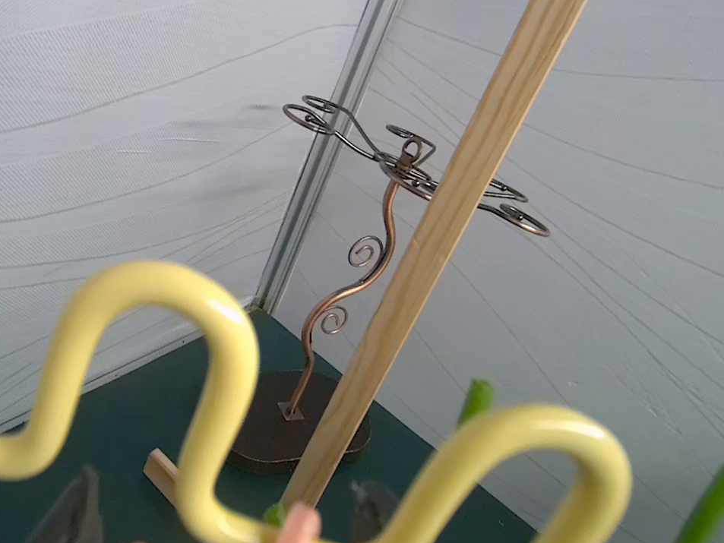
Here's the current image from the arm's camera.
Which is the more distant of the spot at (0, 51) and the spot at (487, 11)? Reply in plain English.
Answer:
Seen from the camera, of the spot at (0, 51) and the spot at (487, 11) the further one is the spot at (487, 11).
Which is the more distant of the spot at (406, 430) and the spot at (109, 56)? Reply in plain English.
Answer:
Seen from the camera, of the spot at (406, 430) and the spot at (109, 56) the further one is the spot at (406, 430).
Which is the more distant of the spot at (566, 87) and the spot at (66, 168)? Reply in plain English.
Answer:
Seen from the camera, of the spot at (566, 87) and the spot at (66, 168) the further one is the spot at (566, 87).
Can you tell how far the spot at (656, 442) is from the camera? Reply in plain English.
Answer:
From where the picture was taken, the spot at (656, 442) is about 0.668 m away.
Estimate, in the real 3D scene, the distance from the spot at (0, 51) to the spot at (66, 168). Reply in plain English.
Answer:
Between the spot at (0, 51) and the spot at (66, 168), the distance is 0.109 m.
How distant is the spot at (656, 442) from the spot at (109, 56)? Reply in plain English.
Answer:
The spot at (656, 442) lies at a distance from the spot at (109, 56) of about 0.670 m.
